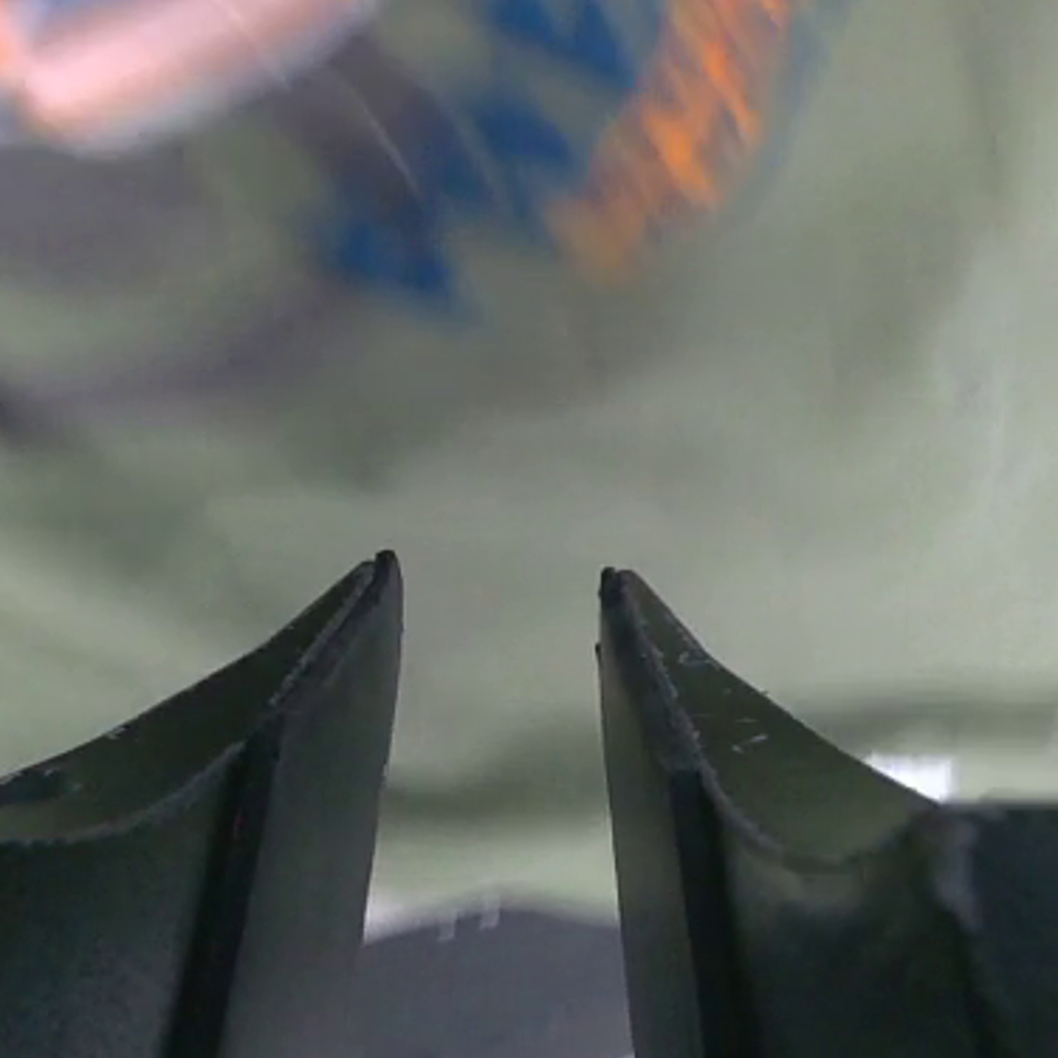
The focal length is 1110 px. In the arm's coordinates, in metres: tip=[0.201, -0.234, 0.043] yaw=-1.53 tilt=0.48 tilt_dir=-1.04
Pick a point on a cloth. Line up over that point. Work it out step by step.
Cloth: pixel (21, 433)
Where the gripper would land: (412, 441)
Offset right in the picture ~ -0.054 m
Offset up in the picture ~ 0.017 m
Picture right, in the arm's axes = (cos(yaw), sin(yaw)) = (cos(-1.53), sin(-1.53)) = (0.041, -0.999)
Picture up, in the arm's axes = (-sin(yaw), cos(yaw)) = (0.999, 0.041)
Move = offset right * picture right + offset up * picture up = -0.054 * (0.041, -0.999) + 0.017 * (0.999, 0.041) = (0.015, 0.055) m
New position = tip + move = (0.201, -0.234) + (0.015, 0.055) = (0.216, -0.179) m
Distance to move = sqrt(0.015**2 + 0.055**2) = 0.057 m
Lined up before the move (within 0.02 m)? 0.057 >= 0.02, so no
